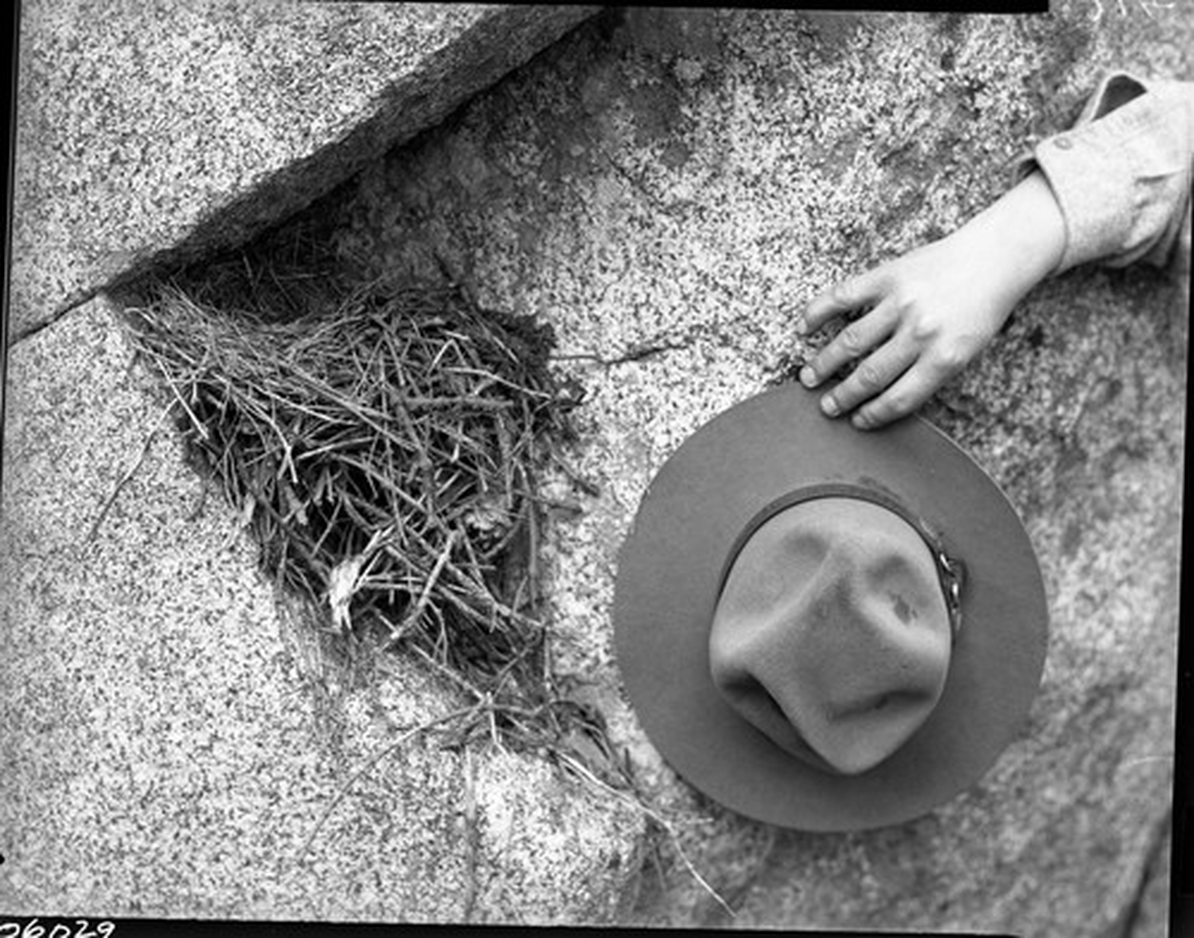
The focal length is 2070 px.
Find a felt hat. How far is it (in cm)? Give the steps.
Pixel: (829, 614)
Edges: (667, 466), (987, 767)
Apparent size = sqrt((987 - 667)^2 + (767 - 466)^2) = 439 px
Actual size ≈ 33.5 cm
Depth = focal length * actual size / apparent size = 2070 * 33.5 / 439 = 158.0 cm
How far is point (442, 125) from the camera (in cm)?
162.4
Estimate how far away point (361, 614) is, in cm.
158.9
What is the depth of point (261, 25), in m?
1.523
